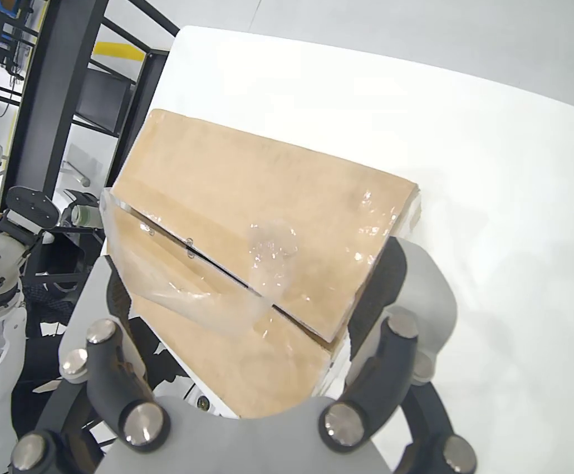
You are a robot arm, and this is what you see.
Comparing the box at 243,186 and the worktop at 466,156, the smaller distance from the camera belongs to the box.
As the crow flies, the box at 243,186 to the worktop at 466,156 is 25.4 cm.
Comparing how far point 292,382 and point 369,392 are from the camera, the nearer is point 369,392.
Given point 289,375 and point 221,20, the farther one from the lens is point 221,20.
